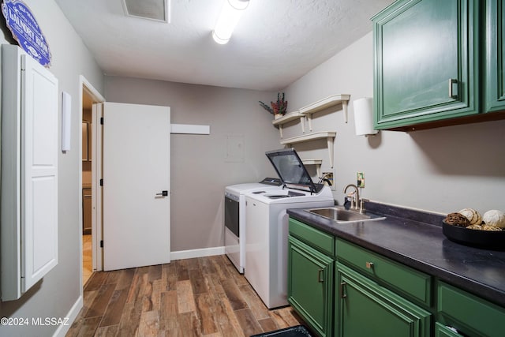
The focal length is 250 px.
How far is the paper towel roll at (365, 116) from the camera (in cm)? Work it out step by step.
Opposite edges: (360, 98), (367, 135)
Actual size: about 31.2 cm
Apparent size = sqrt((367 - 360)^2 + (135 - 98)^2) = 38 px
Depth = focal length * actual size / apparent size = 250 * 31.2 / 38 = 205.3 cm
